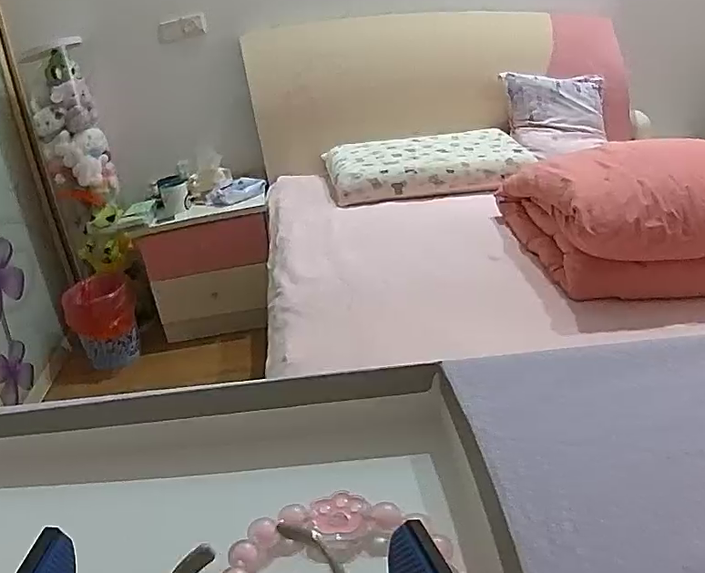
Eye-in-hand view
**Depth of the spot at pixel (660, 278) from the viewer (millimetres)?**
1008 mm

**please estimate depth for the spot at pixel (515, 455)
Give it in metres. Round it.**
0.25 m

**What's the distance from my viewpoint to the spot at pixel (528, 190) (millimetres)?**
1254 mm

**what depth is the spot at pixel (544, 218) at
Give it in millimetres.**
1253 mm

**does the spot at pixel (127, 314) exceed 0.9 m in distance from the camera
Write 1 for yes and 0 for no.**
1

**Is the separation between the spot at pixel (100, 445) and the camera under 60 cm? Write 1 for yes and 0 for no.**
1

